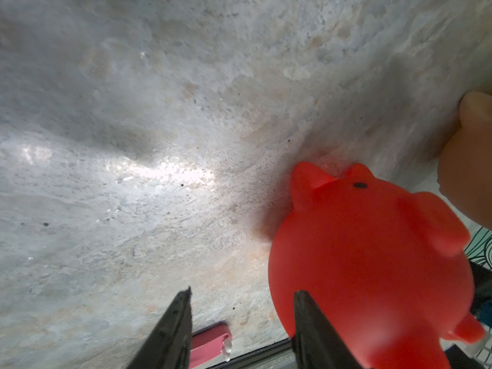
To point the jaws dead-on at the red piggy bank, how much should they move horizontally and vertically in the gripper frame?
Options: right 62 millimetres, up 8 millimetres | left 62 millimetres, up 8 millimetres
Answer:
right 62 millimetres, up 8 millimetres
